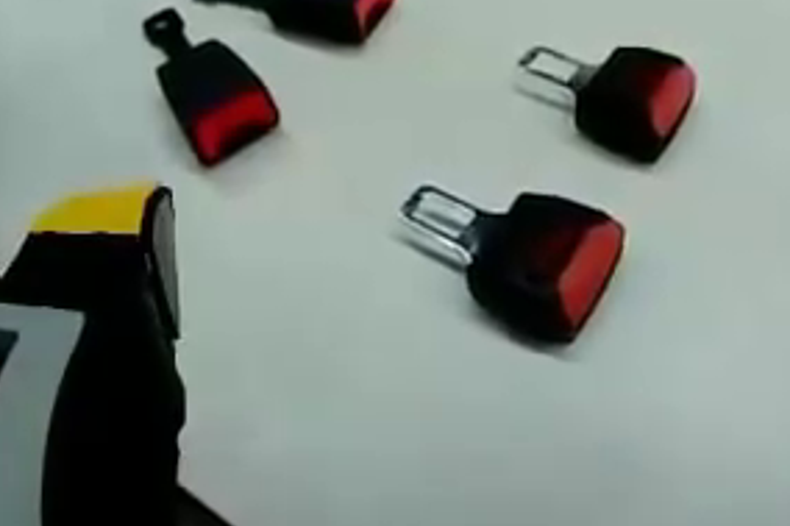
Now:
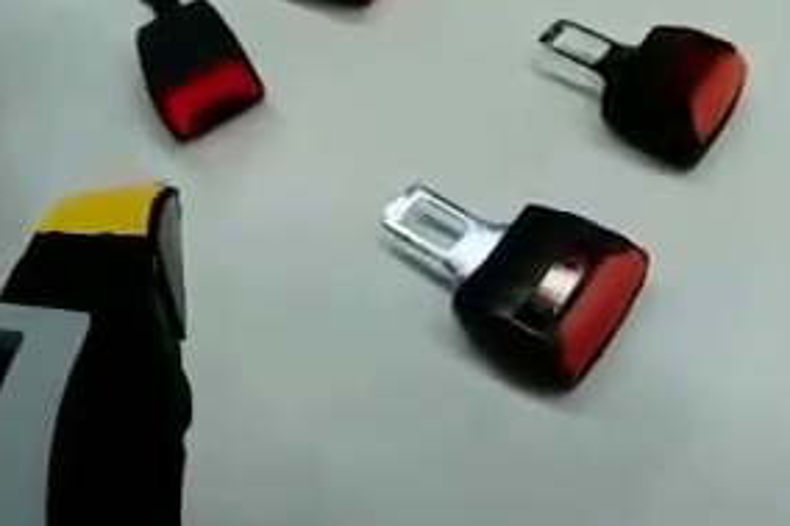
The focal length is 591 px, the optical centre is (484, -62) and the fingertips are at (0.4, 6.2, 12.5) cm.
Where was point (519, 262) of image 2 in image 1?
[518, 238]
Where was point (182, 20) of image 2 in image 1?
[195, 60]
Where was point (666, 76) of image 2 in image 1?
[626, 88]
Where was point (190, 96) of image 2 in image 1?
[216, 123]
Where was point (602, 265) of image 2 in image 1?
[587, 235]
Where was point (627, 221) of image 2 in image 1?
[604, 201]
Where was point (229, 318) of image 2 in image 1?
[266, 308]
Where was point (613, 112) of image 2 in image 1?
[584, 120]
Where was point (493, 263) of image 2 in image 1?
[496, 241]
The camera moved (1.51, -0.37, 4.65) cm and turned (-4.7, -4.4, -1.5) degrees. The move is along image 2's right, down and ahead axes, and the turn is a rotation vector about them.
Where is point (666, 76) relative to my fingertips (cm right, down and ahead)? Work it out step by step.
Same point in image 1: (626, 88)
Lens distortion: small
Corrected for the turn = (626, 88) rotated by (4.7, 4.4, 1.5) degrees = (669, 44)
Disparity in y = 44 - 76 = -32 px
Pixels from centre = 44 - (-62) = 106 px
Depth = (focal length · move down - pixels from centre · move ahead) / disparity = (591 · (-0.37) - 106 · 4.65) / (-32) = (-218.67 - 492.9) / (-32) = -711.57 / (-32) = 22.2 cm
Right of the camera ≈ 7.2 cm
Down from the camera ≈ 5.5 cm
Offset = (right, down, depth) - fingertips = (7.2, 5.5, 22.2) - (0.4, 6.2, 12.5) = (6.8, -0.7, 9.7) cm
Would the fingertips close on that exact spot? no
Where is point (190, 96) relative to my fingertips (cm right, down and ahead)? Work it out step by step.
Same point in image 1: (216, 123)
Lens distortion: large, but it has little effect on this depth
Corrected for the turn = (216, 123) rotated by (4.7, 4.4, 1.5) degrees = (270, 60)
Disparity in x = 270 - 190 = 80 px
Pixels from centre = 270 - 484 = -214 px
Depth = (focal length · move right - pixels from centre · move ahead) / disparity = (591 · 1.51 - (-214) · 4.65) / 80 = (892.41 - (-995.1)) / 80 = 1887.51 / 80 = 23.6 cm
Right of the camera ≈ -13.3 cm
Down from the camera ≈ 7.1 cm
Offset = (right, down, depth) - fingertips = (-13.3, 7.1, 23.6) - (0.4, 6.2, 12.5) = (-13.7, 0.9, 11.1) cm
Would the fingertips close on that exact spot? no
